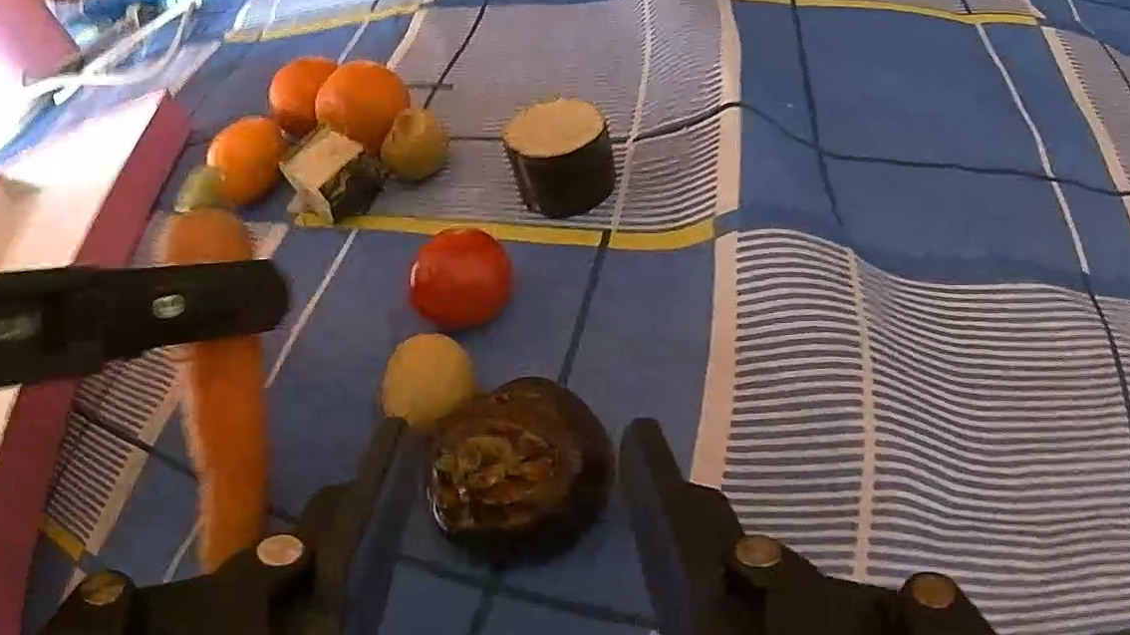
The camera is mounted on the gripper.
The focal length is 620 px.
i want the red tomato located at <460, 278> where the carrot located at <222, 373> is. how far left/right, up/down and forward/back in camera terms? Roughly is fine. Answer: 6 cm to the left, then 2 cm down, then 3 cm back
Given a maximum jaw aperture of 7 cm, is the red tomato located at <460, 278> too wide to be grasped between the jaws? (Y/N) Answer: N
